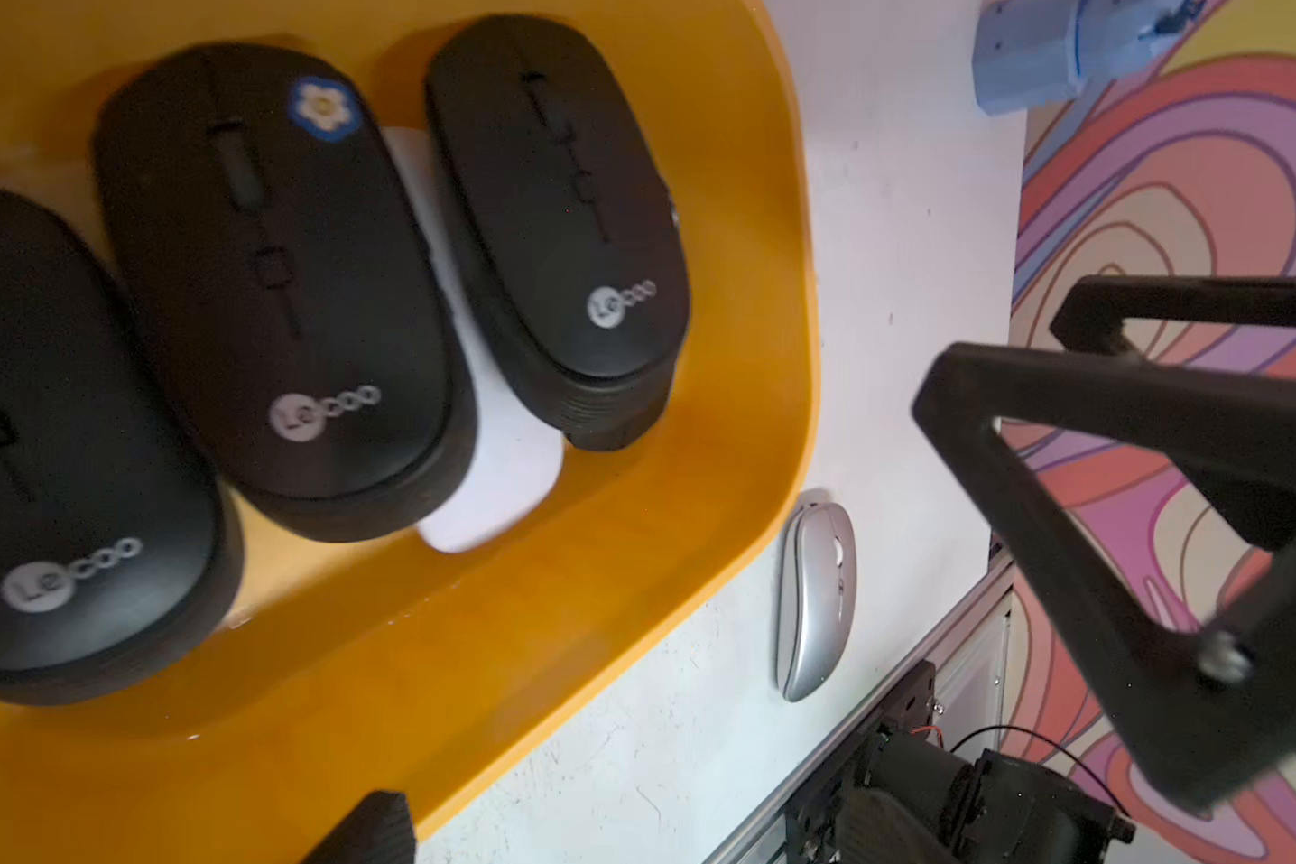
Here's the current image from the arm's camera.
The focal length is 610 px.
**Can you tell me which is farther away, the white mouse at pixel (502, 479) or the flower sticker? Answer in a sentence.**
Of the pair the white mouse at pixel (502, 479) and the flower sticker, the one farther out is the white mouse.

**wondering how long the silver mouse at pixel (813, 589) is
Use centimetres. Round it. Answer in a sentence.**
The overall length of the silver mouse at pixel (813, 589) works out to 11 cm.

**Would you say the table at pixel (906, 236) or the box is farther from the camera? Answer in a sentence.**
Of the table and the box, the one sitting further away is the table.

